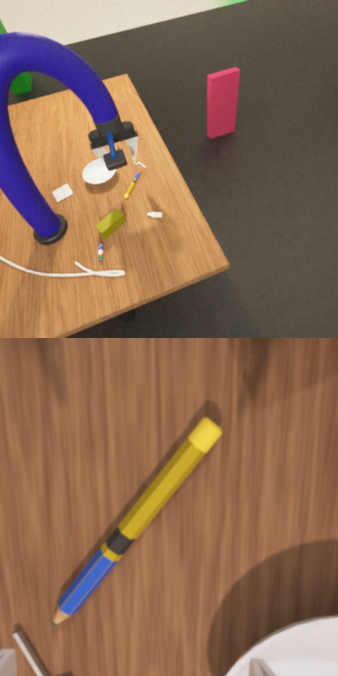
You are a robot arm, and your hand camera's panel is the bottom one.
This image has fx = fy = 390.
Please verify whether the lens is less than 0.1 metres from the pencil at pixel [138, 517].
No.
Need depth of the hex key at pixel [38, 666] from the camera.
0.192 metres.
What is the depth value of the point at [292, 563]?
0.175 metres.
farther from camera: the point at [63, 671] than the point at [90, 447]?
Yes.
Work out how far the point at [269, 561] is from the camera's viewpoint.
0.175 metres.
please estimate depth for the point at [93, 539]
0.175 metres.
